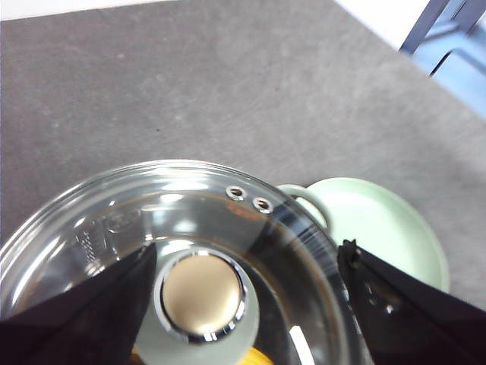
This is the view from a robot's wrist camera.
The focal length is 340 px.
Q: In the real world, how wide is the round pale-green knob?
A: 4 centimetres
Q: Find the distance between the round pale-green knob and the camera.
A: 17 centimetres
